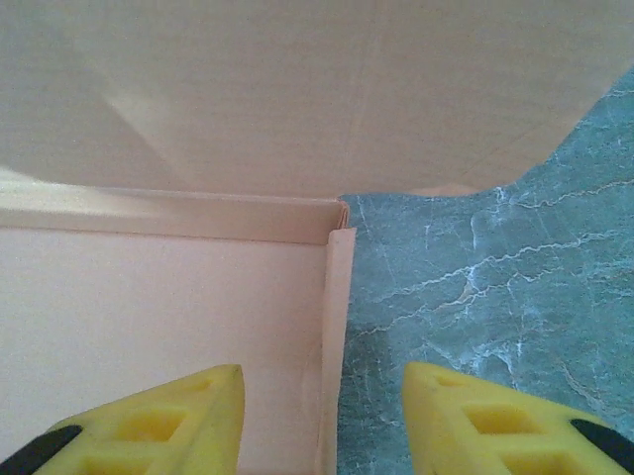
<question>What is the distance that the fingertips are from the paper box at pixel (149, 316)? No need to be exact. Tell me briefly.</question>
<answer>Looks like 76 millimeters.</answer>
